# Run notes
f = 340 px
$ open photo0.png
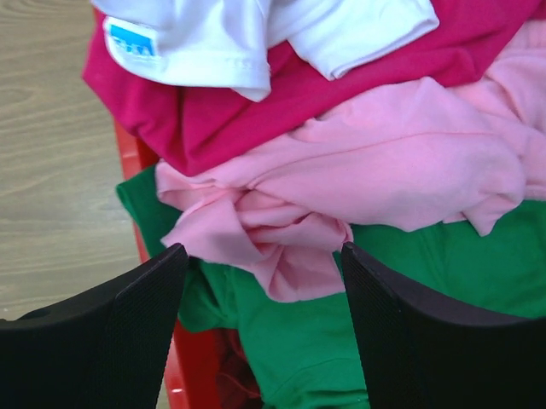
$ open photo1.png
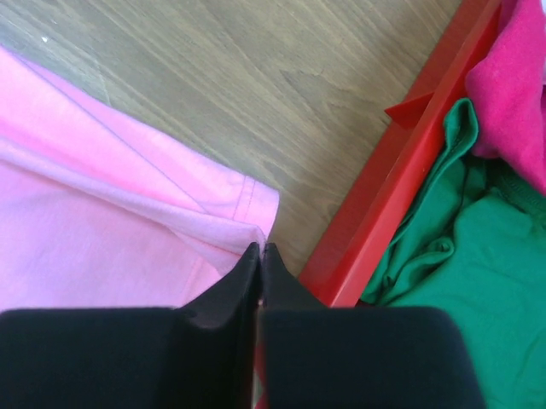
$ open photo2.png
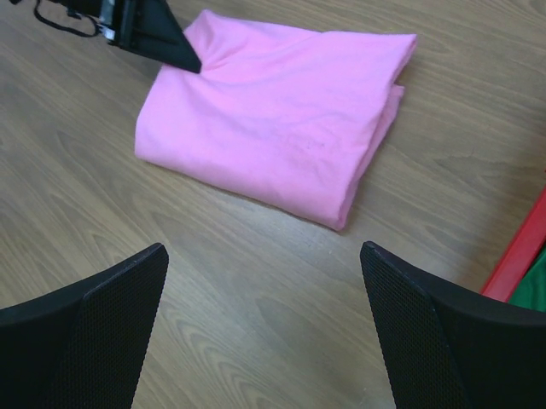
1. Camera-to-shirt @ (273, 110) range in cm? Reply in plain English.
The shirt @ (273, 110) sits 34.0 cm from the camera.
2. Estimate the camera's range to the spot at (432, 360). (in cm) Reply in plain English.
In camera coordinates, the spot at (432, 360) has a depth of 8.2 cm.
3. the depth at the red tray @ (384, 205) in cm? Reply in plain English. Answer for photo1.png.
The depth of the red tray @ (384, 205) is 17.1 cm.
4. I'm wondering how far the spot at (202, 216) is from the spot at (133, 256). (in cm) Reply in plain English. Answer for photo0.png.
The spot at (133, 256) and the spot at (202, 216) are 14.7 cm apart.
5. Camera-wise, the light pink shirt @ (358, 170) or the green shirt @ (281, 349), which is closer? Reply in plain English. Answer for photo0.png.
Comparing how far the light pink shirt @ (358, 170) and the green shirt @ (281, 349) are from the camera, the nearer is the light pink shirt.
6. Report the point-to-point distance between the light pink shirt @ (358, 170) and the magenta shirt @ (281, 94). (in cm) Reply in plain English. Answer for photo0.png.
Between the light pink shirt @ (358, 170) and the magenta shirt @ (281, 94), the distance is 5.9 cm.
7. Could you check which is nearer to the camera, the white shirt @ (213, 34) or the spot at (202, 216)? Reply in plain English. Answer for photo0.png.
Measured from the camera, the closer of the white shirt @ (213, 34) and the spot at (202, 216) is the white shirt @ (213, 34).
